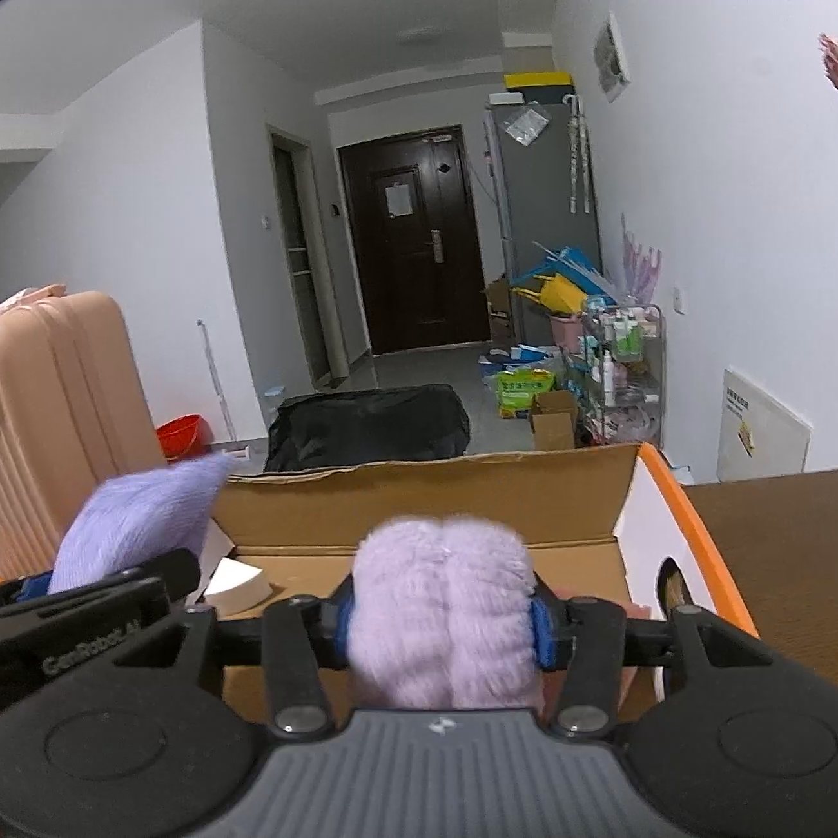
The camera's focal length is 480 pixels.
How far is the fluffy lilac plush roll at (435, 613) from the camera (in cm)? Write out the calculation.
Real size ≈ 4.1 cm
Endpoints: (350, 615), (530, 611)
Size in the image = sqrt((530 - 350)^2 + (615 - 611)^2) = 180 px
Distance = focal length * real size / size in the image = 480 * 4.1 / 180 = 10.9 cm
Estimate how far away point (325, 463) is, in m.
1.112
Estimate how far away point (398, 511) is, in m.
0.308
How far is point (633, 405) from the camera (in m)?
1.762
